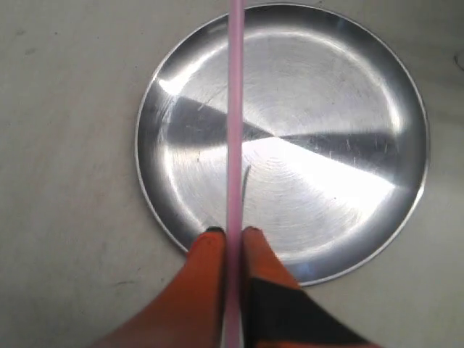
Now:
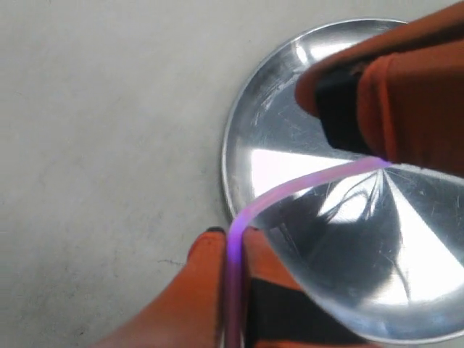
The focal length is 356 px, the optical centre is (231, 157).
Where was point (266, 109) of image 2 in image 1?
[168, 122]
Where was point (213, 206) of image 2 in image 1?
[147, 222]
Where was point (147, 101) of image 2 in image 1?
[63, 152]
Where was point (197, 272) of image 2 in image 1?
on the gripper
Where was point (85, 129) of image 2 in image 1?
[17, 196]
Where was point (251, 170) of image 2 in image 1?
[170, 180]
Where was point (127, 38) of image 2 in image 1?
[29, 104]
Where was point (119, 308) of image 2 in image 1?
[93, 336]
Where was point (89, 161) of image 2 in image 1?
[29, 222]
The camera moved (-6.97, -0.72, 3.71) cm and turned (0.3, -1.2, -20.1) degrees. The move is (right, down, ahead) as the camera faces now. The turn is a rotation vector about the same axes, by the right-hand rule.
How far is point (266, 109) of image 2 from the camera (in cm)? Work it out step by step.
Match in image 1: (168, 122)
Lens distortion: small
With the camera's turn undone = (168, 122) rotated by (-0.3, 1.2, 20.1) degrees = (191, 106)
Shift in x = 191 - 266 = -75 px
Pixels from centre = 191 - 231 = -40 px
Depth = (focal length × move right - pixels from centre × move ahead) / shift = (356 × (-6.97) - (-40) × 3.71) / (-75) = (-2481.32 - (-148.4)) / (-75) = -2332.92 / (-75) = 31.1 cm
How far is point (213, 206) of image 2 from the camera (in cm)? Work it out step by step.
Match in image 1: (147, 222)
Lens distortion: small
With the camera's turn undone = (147, 222) rotated by (-0.3, 1.2, 20.1) degrees = (137, 192)
Shift in x = 137 - 213 = -76 px
Pixels from centre = 137 - 231 = -94 px
Depth = (focal length × move right - pixels from centre × move ahead) / shift = (356 × (-6.97) - (-94) × 3.71) / (-76) = (-2481.32 - (-348.74)) / (-76) = -2132.58 / (-76) = 28.1 cm
